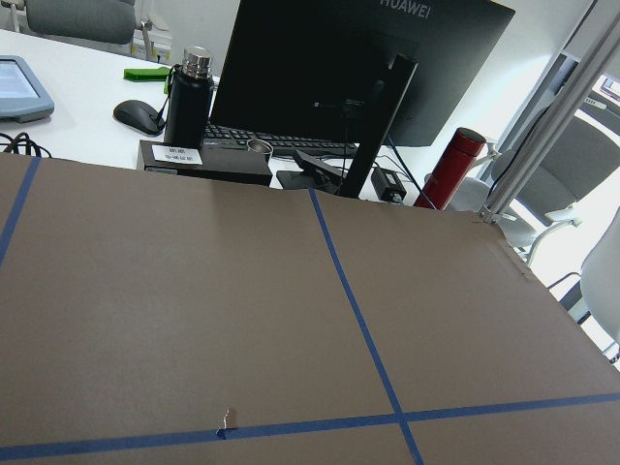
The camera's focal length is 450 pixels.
How far would I have to move to get from pixel 552,215 to pixel 84,287 in a straight line?
Options: 171.6 centimeters | 88.1 centimeters
171.6 centimeters

Estimate how far from the lens pixel 552,215 is.
Options: 745.4 centimeters | 171.7 centimeters | 82.4 centimeters | 357.7 centimeters
171.7 centimeters

From where this photo was taken, how far away is pixel 202,235?
Options: 23.6 centimeters | 58.3 centimeters | 15.0 centimeters | 37.1 centimeters
58.3 centimeters

Tell me the distance from the camera to pixel 60,387.
Options: 19.7 centimeters | 37.8 centimeters
37.8 centimeters

Quick one: pixel 340,71 nearer the lens than pixel 84,287?
Options: Yes | No
No

